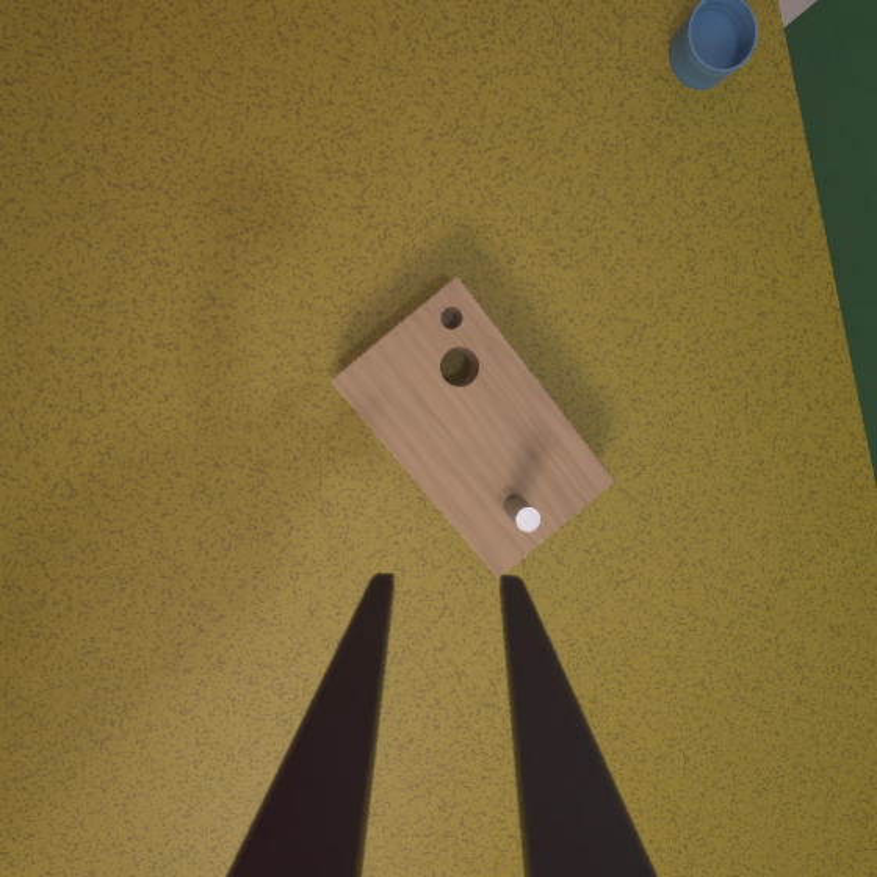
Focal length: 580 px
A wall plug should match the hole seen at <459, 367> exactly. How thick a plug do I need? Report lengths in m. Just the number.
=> 0.018
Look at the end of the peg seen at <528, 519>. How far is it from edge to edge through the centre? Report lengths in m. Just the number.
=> 0.011
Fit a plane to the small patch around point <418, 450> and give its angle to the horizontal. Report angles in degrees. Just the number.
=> 0
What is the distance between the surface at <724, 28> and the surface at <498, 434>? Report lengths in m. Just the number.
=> 0.221
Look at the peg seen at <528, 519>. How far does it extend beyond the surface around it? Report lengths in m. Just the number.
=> 0.025
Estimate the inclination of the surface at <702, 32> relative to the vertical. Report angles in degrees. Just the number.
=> 90
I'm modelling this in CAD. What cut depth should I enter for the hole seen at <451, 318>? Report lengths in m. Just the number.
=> 0.015
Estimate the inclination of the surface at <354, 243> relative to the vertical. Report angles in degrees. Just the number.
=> 90
